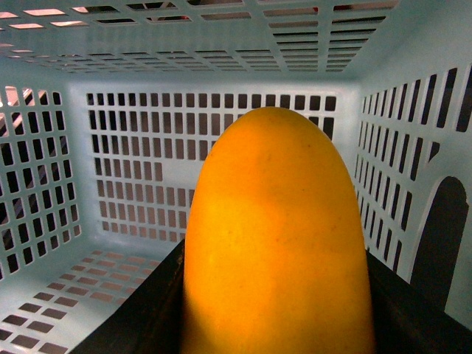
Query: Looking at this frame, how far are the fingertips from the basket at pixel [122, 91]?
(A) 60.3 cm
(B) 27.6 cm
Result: B
